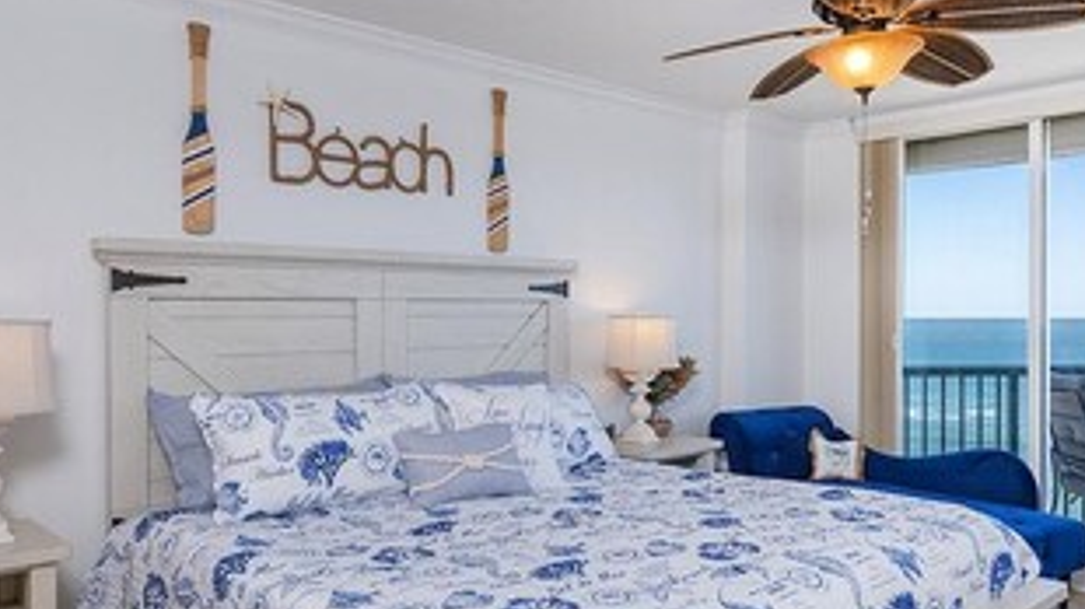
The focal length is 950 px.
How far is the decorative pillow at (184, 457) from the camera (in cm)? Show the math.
Edge pixels: (164, 392), (201, 509)
Actual span ≈ 37.6 cm
Span in the image = √((201 − 164)² + (509 − 392)²) = 123 px
Distance from the camera = focal length × actual span / span in the image = 950 × 37.6 / 123 = 290.4 cm
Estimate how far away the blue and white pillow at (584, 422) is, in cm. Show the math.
Edge pixels: (562, 382), (589, 467)
Actual span ≈ 33.6 cm
Span in the image = √((589 − 562)² + (467 − 382)²) = 89 px
Distance from the camera = focal length × actual span / span in the image = 950 × 33.6 / 89 = 358.7 cm
